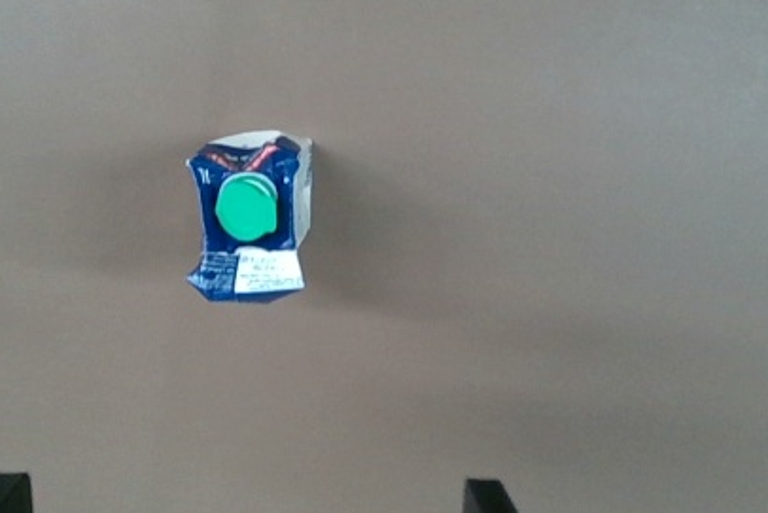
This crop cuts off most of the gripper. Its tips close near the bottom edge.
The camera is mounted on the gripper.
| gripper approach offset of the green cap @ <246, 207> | 22 cm |
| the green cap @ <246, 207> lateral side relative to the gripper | Left |
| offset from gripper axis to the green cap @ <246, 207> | Left: 2 cm and up: 5 cm |
